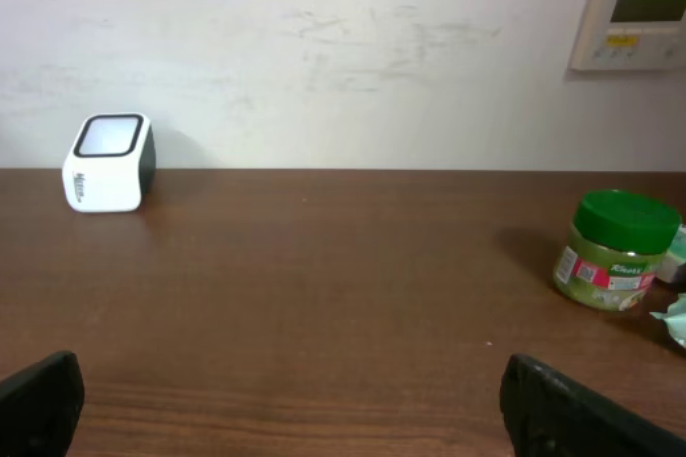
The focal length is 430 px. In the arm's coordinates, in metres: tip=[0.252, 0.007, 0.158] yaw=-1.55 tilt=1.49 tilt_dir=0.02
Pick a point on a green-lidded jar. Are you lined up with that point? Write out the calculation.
Green-lidded jar: pixel (625, 225)
Spot straight below the gripper: below the image
Offset right in the image ≈ 0.248 m
Offset up in the image ≈ 0.210 m
Image right, in the arm's axes = (cos(yaw), sin(yaw)) = (cos(-1.55), sin(-1.55)) = (0.021, -1.000)
Image up, in the arm's axes = (-sin(yaw), cos(yaw)) = (1.000, 0.021)
Move = offset right × image right + offset up × image up = 0.248 × (0.021, -1.000) + 0.210 × (1.000, 0.021) = (0.215, -0.244) m
New position = tip + move = (0.252, 0.007) + (0.215, -0.244) = (0.467, -0.237) m
Length of the move = √(0.215² + (-0.244)²) = 0.325 m
Lined up (within 0.02 m)? 0.325 ≥ 0.02, so no
